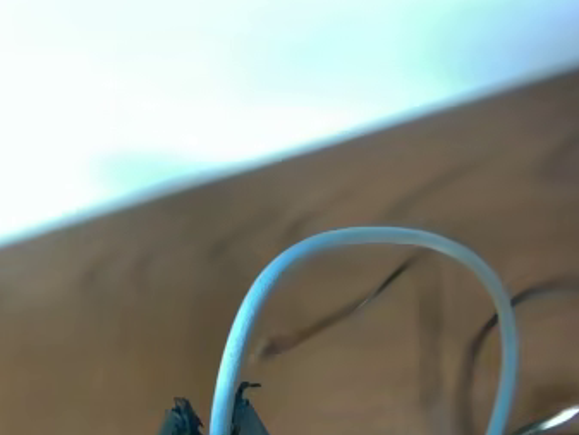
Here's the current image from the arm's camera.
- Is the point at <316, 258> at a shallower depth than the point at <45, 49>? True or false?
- false
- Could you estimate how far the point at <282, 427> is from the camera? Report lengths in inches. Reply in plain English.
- 20.1 inches, roughly.
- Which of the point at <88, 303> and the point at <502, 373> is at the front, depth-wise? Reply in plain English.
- That would be the point at <502, 373>.
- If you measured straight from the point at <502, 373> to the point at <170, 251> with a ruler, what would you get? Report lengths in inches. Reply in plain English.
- It's about 14.7 inches.
